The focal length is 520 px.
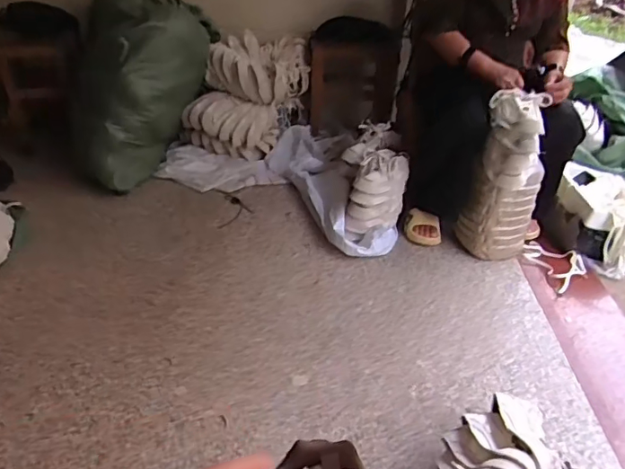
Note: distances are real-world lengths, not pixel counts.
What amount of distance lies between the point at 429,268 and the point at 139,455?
88.8 cm

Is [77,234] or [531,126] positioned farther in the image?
[77,234]

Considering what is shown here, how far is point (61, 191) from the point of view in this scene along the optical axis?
5.691ft

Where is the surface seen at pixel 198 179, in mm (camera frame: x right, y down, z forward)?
(-396, -192, 1807)

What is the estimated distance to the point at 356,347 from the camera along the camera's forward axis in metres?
1.20

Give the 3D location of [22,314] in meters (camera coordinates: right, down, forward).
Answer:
(-0.686, 0.188, 1.229)

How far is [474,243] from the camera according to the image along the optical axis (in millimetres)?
1521

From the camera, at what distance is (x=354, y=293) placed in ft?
4.48

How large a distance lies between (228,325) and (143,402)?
25.9 centimetres

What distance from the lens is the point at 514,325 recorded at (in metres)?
1.31

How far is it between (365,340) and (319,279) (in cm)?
23.4

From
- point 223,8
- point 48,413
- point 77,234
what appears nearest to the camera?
point 48,413

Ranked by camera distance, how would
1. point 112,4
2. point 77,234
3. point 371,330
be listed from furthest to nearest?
point 112,4 → point 77,234 → point 371,330

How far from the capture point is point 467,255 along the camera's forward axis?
1.54m

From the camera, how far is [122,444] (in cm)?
96.0

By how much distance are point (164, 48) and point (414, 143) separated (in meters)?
0.86

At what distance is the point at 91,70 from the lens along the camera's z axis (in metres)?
1.74

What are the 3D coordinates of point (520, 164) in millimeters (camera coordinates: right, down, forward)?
(539, -181, 1345)

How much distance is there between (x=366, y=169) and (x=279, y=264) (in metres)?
0.38

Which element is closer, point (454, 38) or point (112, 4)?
point (454, 38)

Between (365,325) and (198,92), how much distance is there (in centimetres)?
113.0

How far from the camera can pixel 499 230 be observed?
4.887ft

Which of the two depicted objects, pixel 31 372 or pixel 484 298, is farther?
pixel 484 298
